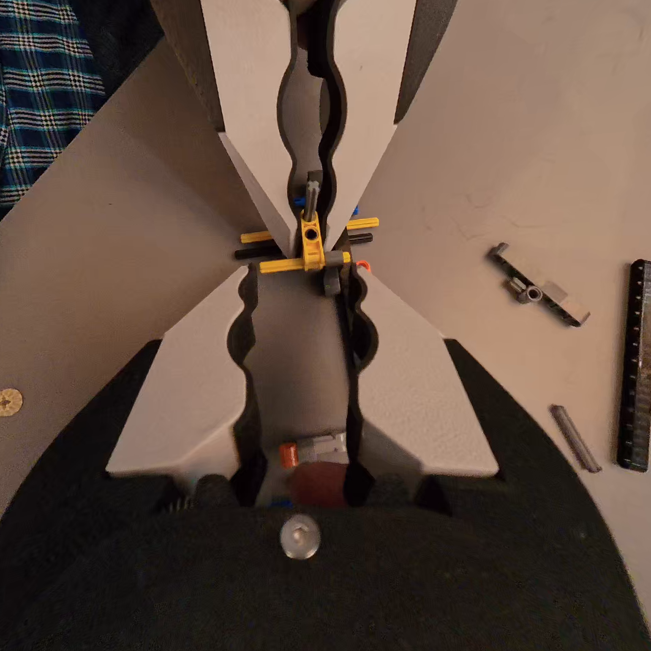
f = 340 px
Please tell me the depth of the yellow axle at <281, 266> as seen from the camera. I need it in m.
It's about 0.149 m away.
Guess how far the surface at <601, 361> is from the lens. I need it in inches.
7.3 in or so.
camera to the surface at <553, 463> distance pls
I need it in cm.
That's 6.9 cm.
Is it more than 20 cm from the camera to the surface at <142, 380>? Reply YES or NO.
NO
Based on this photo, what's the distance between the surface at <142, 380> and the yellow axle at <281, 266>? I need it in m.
About 0.084 m apart.
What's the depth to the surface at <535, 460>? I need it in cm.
6.9 cm or so.
